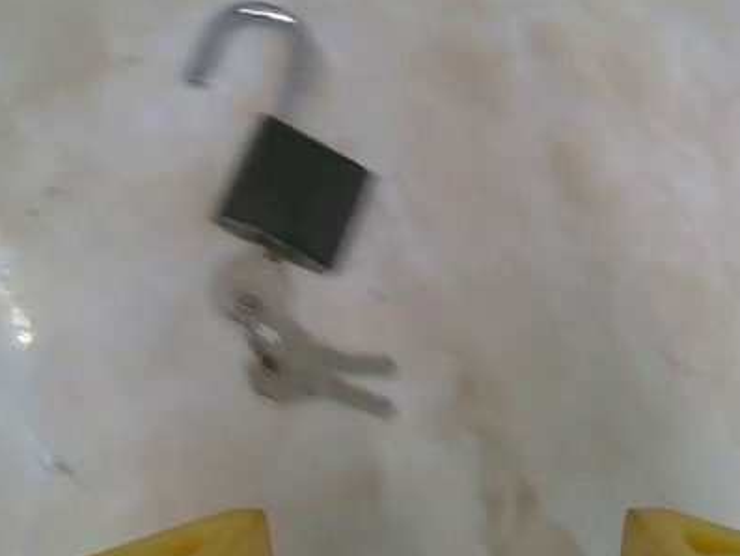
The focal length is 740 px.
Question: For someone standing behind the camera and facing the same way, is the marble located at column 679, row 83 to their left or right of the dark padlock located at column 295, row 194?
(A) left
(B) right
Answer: B

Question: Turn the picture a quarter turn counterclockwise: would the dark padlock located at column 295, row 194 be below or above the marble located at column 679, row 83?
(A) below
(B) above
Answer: A

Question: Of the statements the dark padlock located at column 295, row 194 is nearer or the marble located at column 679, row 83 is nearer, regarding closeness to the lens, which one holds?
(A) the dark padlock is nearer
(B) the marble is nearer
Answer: A

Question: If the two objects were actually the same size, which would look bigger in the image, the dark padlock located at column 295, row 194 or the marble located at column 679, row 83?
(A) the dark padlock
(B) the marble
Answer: A

